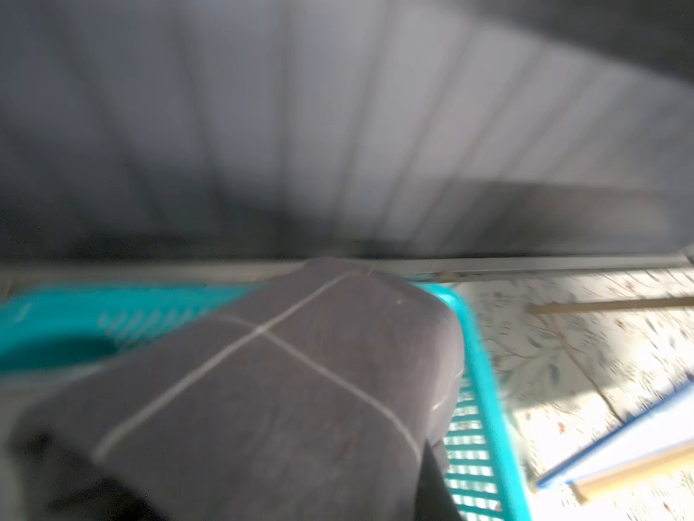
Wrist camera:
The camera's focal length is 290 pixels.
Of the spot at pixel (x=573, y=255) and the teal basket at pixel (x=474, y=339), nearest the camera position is the teal basket at pixel (x=474, y=339).
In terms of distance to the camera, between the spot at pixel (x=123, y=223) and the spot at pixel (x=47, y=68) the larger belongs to the spot at pixel (x=123, y=223).
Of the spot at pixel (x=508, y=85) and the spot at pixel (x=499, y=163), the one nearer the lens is the spot at pixel (x=508, y=85).
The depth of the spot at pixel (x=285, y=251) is 374 millimetres.
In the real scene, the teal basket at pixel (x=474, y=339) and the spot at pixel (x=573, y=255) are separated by 395 millimetres, point to point.
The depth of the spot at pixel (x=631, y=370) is 394 millimetres.
